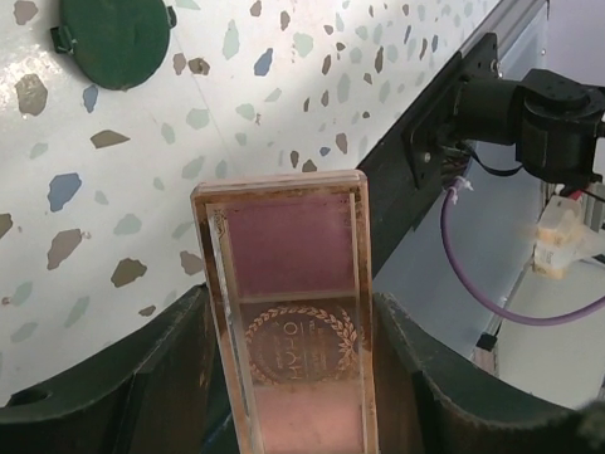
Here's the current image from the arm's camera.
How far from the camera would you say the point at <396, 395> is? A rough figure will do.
3in
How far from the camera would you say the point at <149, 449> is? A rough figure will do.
3in
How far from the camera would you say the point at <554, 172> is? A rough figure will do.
17in
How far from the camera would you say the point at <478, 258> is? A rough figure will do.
28in
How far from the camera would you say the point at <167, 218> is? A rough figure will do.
10in
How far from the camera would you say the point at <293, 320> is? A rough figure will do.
6in
